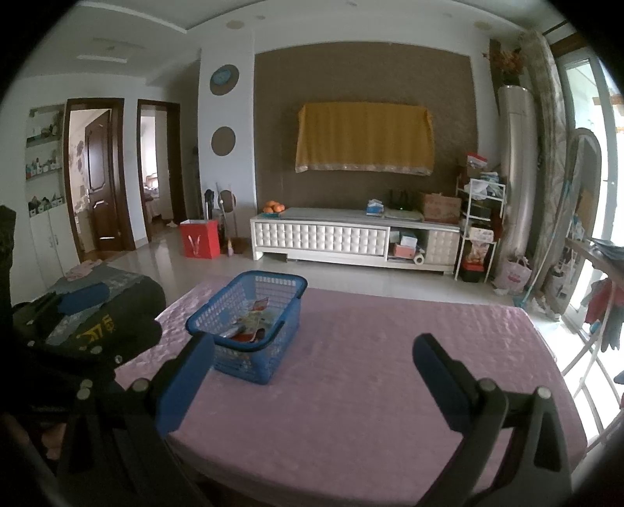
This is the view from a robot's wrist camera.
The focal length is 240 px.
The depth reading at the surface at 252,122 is one hundred ninety centimetres.
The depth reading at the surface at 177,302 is sixty-seven centimetres.
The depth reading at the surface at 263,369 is thirty-nine centimetres.
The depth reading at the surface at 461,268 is one hundred sixty-four centimetres.
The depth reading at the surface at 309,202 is two hundred ten centimetres.
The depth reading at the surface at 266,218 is one hundred ninety centimetres.
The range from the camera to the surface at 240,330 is forty-eight centimetres.
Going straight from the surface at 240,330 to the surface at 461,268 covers one hundred seventy-seven centimetres.
